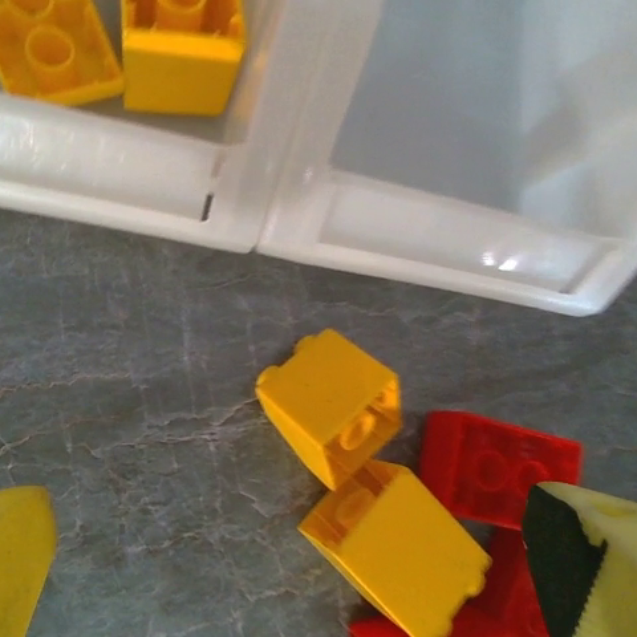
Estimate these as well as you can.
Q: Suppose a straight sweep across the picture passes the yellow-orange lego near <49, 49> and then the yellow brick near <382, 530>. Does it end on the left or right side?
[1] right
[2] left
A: 1
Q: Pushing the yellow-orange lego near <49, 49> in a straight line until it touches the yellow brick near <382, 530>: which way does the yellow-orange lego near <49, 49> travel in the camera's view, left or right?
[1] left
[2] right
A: 2
